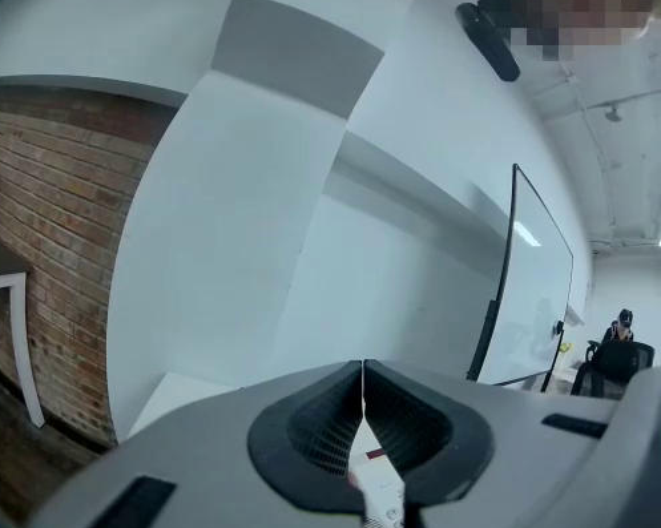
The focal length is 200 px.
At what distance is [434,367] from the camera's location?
0.850 meters

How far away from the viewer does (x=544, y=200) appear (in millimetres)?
952

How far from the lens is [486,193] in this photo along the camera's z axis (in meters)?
0.693

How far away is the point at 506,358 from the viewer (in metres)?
0.573

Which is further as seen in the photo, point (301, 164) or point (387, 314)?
point (387, 314)

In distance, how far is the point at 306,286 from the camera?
66.5 cm

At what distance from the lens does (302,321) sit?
0.668 meters

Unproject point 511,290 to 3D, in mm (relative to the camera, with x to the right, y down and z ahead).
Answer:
(651, 98, 549)

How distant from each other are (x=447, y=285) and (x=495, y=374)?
1.448ft

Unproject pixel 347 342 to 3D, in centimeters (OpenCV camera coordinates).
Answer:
(5.9, 29.3, 71.6)

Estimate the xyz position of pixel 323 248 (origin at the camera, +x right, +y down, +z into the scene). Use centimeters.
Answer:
(-2.3, -5.3, 67.2)

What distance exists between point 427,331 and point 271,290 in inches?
28.53

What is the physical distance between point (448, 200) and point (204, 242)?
0.780 meters

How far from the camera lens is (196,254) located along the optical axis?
1.332 feet

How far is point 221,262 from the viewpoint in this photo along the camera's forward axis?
16.52 inches

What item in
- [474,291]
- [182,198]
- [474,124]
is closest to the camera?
[182,198]

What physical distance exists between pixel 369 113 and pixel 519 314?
3.071 feet

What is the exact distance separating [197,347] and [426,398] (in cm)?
50.8

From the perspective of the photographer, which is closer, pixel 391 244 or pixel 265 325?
pixel 265 325

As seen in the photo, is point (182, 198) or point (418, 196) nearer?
point (182, 198)

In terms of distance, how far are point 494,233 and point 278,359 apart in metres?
1.049

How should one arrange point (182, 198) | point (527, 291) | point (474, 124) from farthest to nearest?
point (474, 124)
point (527, 291)
point (182, 198)

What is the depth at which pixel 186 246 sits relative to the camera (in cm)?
40.0
